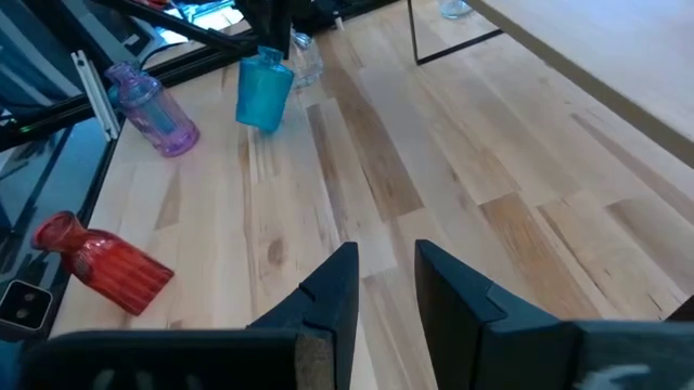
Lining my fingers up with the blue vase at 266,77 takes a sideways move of 5 in to the left.
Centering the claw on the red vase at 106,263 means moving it 9 in to the left and 4 in down.
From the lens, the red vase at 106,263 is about 12 in away.
